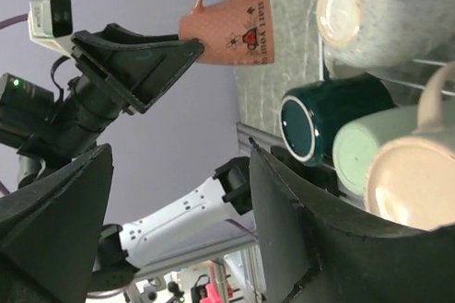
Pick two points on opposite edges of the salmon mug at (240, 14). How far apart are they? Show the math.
True span ≈ 7.9 cm
Edges: (187, 14), (271, 14)
Span in pixels = 271 - 187 = 84 px
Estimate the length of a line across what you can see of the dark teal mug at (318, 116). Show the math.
True span ≈ 11.0 cm
Edges: (286, 143), (371, 75)
Span in pixels = √((371 - 286)² + (143 - 75)²) = 109 px
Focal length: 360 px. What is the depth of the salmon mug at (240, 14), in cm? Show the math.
Distance = focal length · true span / span in pixels = 360 · 7.9 / 84 = 33.9 cm
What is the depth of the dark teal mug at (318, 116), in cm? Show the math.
Distance = focal length · true span / span in pixels = 360 · 11.0 / 109 = 36.3 cm
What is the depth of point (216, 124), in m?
0.906
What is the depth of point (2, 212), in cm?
7.9
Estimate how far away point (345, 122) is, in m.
0.339
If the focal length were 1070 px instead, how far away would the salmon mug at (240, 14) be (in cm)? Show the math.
Distance = focal length · true span / span in pixels = 1070 · 7.9 / 84 = 100.6 cm
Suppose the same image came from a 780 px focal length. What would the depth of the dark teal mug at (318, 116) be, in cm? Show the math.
Distance = focal length · true span / span in pixels = 780 · 11.0 / 109 = 78.7 cm
